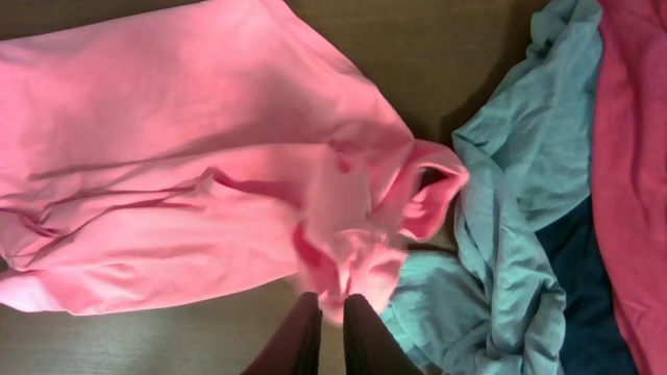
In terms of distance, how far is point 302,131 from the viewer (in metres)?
0.346

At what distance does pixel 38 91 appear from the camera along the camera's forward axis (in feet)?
1.231

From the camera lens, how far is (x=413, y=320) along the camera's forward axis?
0.355 m

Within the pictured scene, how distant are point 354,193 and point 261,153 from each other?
10.6 cm

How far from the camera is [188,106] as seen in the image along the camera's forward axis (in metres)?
0.365

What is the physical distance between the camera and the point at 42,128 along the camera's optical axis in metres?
0.380

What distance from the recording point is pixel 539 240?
1.080 ft

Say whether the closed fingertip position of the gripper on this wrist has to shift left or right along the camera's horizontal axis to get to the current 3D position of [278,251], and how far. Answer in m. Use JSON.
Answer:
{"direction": "left", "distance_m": 0.054}

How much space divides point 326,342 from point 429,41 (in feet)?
1.125

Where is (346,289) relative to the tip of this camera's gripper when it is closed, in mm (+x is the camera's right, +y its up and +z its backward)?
(14, -55, -201)

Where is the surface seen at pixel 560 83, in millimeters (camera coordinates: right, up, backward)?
(199, 89, -291)

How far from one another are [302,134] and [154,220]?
17.8cm

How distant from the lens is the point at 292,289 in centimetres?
38.4

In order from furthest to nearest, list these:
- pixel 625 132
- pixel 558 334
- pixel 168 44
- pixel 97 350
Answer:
pixel 97 350
pixel 168 44
pixel 625 132
pixel 558 334

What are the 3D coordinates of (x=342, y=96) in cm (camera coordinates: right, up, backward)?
(1.2, 8.9, -33.4)

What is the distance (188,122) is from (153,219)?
0.109 meters

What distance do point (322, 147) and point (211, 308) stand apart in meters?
0.240

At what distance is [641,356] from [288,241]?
1.142 ft

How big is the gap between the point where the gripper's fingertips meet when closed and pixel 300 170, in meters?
0.244

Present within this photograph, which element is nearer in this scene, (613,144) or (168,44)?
(613,144)

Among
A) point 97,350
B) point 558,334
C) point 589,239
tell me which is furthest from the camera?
point 97,350

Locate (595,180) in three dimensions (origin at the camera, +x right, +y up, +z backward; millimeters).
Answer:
(252, 6, -318)

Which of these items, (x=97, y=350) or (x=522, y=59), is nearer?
(x=522, y=59)

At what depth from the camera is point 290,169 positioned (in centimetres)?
33.7

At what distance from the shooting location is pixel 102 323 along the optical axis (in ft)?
1.409

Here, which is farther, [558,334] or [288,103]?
[288,103]

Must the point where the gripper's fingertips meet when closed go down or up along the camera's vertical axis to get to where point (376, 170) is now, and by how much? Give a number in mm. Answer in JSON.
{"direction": "up", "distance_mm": 50}
